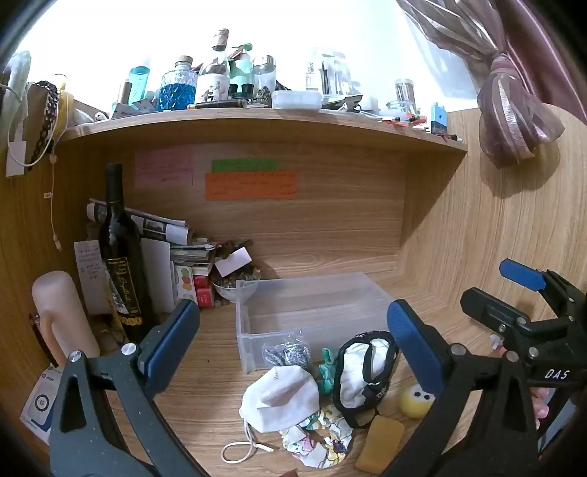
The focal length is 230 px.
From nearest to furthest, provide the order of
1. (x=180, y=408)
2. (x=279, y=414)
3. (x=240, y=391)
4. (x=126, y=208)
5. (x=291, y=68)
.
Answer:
(x=279, y=414)
(x=180, y=408)
(x=240, y=391)
(x=126, y=208)
(x=291, y=68)

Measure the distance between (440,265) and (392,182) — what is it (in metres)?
0.26

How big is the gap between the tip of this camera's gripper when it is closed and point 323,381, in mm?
181

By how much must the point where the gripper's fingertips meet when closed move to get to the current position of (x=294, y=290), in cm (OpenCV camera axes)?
(0.1, 6.3, 31.2)

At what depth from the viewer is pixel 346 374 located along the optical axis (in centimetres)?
23.7

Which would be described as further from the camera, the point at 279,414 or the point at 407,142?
the point at 407,142

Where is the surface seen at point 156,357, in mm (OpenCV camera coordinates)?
(-50, 42, 62)

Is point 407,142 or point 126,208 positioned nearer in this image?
point 126,208

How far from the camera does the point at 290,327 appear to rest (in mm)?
405

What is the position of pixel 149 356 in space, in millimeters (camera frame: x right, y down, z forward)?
(-51, 41, 61)

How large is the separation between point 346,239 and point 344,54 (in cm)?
48.8

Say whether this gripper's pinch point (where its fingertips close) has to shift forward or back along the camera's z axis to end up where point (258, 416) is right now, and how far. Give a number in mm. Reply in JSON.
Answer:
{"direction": "forward", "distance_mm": 47}

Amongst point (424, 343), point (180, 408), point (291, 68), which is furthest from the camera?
point (291, 68)

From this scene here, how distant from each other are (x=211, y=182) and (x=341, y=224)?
33.5cm

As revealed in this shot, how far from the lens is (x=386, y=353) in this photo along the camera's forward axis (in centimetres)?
25.6

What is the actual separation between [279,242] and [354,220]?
20.5cm

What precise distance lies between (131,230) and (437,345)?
36.9cm

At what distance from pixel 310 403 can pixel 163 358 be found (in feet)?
0.67

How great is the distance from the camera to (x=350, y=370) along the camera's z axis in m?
0.24

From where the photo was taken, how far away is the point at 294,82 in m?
0.45

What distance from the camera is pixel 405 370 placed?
0.924 ft

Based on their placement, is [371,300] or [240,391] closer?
[240,391]

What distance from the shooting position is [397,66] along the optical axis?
48.7 cm

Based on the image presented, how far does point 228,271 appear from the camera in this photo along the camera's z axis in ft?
1.49

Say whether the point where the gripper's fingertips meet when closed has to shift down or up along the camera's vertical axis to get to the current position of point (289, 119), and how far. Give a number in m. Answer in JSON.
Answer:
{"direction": "up", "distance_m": 0.195}

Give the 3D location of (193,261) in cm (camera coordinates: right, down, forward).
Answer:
(-18.9, 3.8, 39.6)

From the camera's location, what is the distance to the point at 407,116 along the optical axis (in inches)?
12.56
